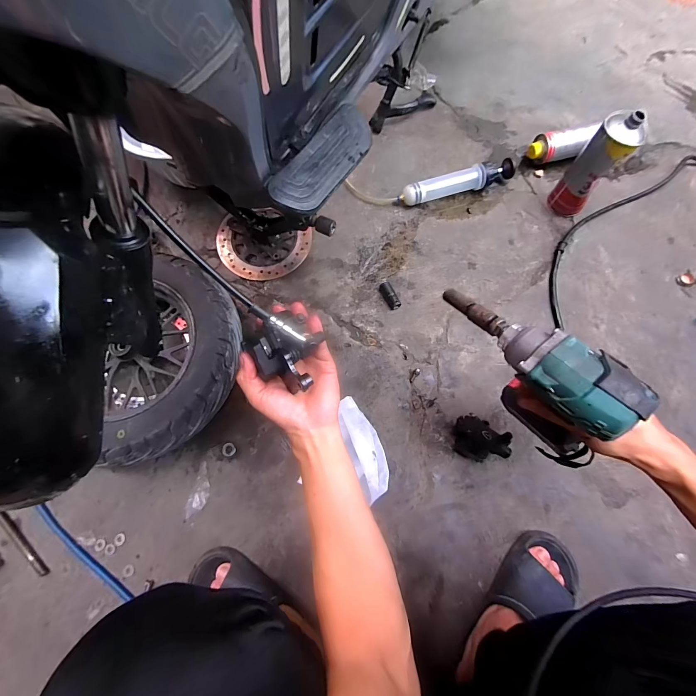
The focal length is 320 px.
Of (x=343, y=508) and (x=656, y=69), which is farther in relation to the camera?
(x=656, y=69)

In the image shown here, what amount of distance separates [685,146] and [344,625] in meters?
1.231

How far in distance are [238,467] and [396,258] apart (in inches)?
21.63

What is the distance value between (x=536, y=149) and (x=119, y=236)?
88.8cm

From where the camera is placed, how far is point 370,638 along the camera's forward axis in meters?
0.295

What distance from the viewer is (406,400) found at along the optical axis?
63.4 centimetres

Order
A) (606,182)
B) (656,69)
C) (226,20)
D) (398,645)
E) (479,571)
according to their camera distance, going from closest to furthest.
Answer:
(226,20)
(398,645)
(479,571)
(606,182)
(656,69)

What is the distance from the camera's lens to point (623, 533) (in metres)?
0.555

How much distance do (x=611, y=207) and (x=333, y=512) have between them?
90.1 cm

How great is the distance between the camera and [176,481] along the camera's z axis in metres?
0.592

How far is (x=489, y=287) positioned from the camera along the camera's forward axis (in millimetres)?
712

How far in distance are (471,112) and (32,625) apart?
1.391 metres

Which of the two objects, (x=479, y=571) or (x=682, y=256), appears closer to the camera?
(x=479, y=571)

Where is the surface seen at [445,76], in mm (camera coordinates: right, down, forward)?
(265, -739, 876)

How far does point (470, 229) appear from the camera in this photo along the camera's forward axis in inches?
29.68

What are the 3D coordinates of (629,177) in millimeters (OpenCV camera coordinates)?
(688, -418, 787)

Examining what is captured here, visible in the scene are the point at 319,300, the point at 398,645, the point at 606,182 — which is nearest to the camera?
the point at 398,645

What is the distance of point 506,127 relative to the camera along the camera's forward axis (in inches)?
32.93

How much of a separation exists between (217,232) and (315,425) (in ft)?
1.876

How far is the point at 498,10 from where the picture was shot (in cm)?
87.8

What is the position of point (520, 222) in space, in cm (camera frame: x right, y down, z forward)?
(40.6, -29.4, 75.5)

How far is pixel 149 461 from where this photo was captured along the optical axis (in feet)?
1.961
